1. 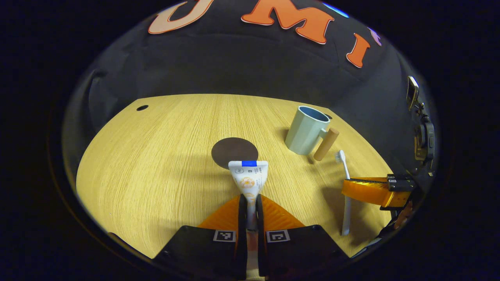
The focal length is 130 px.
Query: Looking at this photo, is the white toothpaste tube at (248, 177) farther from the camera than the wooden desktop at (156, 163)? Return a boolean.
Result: false
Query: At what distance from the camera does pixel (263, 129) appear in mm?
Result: approximately 325 mm
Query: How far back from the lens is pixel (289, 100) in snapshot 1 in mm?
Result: approximately 543 mm
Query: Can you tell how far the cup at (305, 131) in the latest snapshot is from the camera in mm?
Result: approximately 229 mm
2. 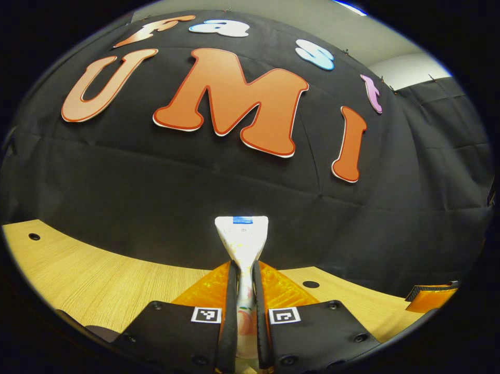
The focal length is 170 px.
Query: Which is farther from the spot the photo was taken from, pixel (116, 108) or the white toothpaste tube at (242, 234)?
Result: pixel (116, 108)
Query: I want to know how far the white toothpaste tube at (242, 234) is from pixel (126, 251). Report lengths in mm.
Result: approximately 435 mm
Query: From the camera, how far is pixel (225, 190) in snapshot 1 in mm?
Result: approximately 181 mm
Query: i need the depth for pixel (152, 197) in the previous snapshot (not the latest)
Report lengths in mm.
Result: approximately 139 mm
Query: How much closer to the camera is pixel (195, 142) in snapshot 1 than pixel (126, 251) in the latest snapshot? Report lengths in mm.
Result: 90 mm
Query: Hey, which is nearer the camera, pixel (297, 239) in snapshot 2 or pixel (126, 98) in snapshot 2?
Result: pixel (126, 98) in snapshot 2
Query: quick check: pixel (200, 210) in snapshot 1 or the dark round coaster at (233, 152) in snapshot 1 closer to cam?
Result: pixel (200, 210) in snapshot 1
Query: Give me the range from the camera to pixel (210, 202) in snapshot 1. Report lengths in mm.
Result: approximately 160 mm
